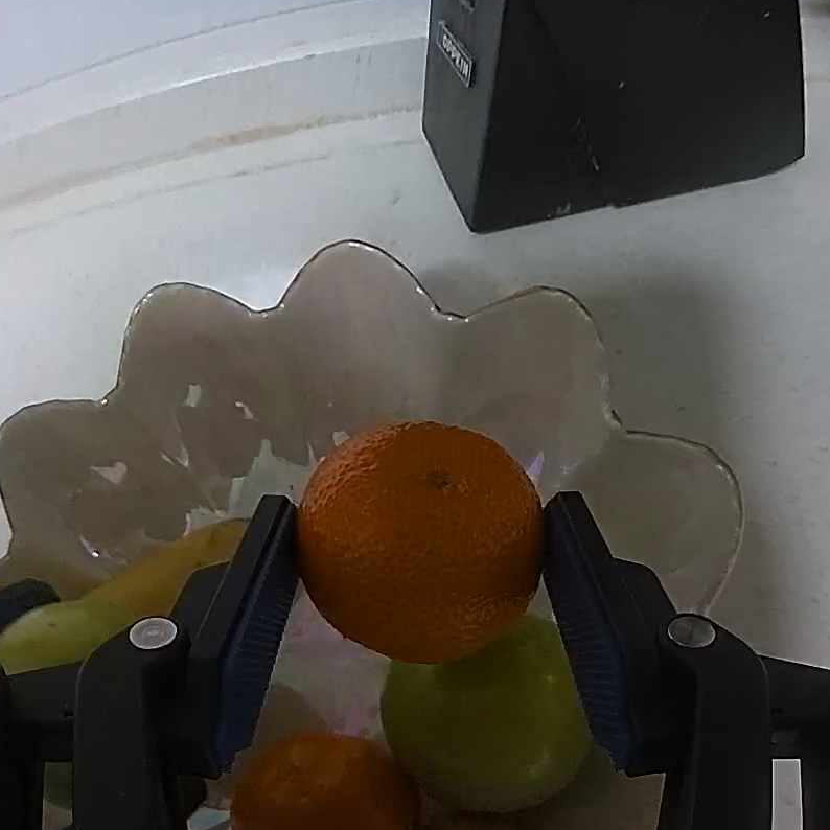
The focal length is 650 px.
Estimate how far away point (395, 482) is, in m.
0.11
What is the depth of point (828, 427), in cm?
19.7
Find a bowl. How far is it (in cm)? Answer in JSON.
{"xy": [227, 401], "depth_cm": 18.8}
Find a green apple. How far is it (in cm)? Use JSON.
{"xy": [493, 732], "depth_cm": 11.3}
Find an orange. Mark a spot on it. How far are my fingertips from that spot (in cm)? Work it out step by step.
Where the fingertips would meet: pixel (425, 516), depth ≈ 12.9 cm
Orange: pixel (418, 537), depth ≈ 10.1 cm
Ahead = object depth - fingertip depth = 10.1 - 12.9 = -2.8 cm
Right of the fingertips ≈ -0.1 cm
Down from the fingertips ≈ -0.4 cm
Total distance = sqrt(ahead^2 + right^2 + down^2) = sqrt((-2.8)^2 + (-0.1)^2 + (-0.4)^2) = 2.8 cm
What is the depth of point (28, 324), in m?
0.27
